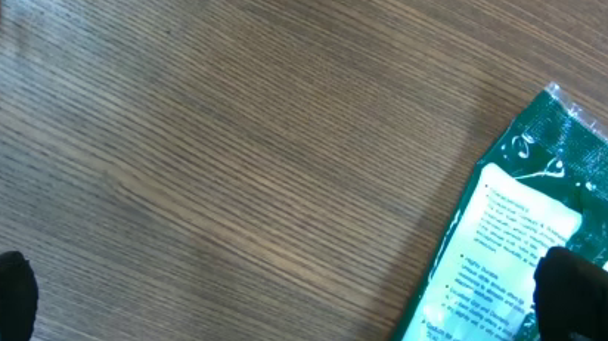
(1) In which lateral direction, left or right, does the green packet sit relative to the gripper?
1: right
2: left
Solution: 1
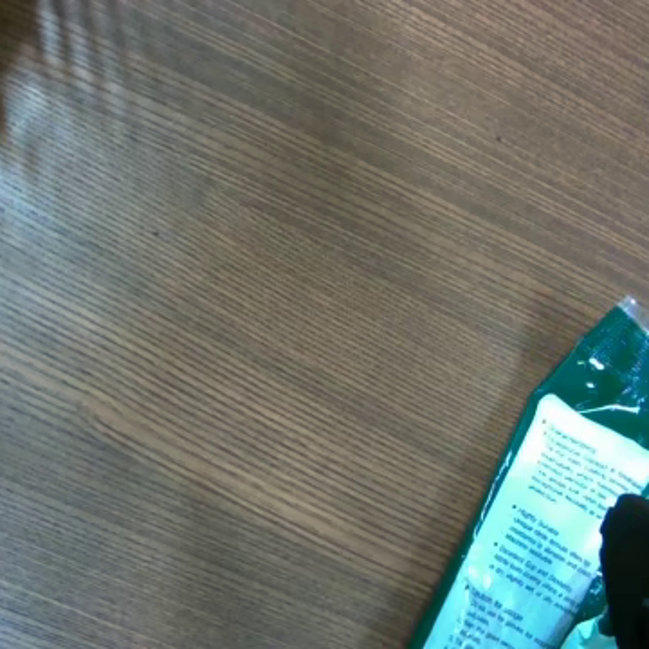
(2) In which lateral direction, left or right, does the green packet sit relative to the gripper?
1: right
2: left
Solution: 1
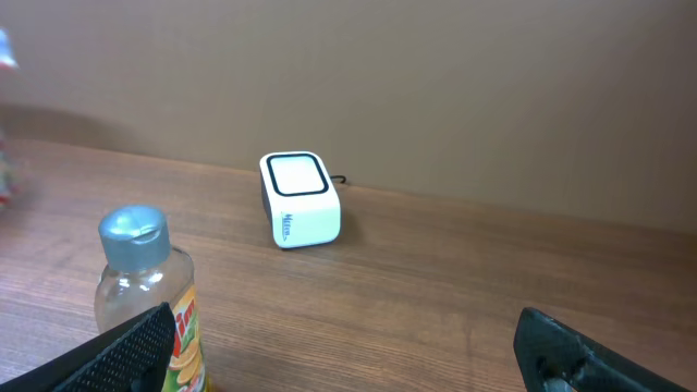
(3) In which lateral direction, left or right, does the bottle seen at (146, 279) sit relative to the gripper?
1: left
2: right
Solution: 1
